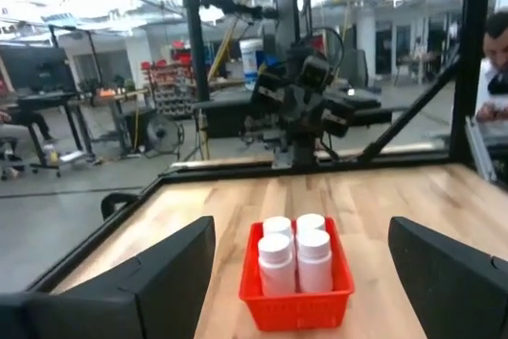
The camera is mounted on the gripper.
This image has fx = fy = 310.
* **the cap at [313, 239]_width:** 4 centimetres
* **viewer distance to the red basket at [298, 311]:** 32 centimetres
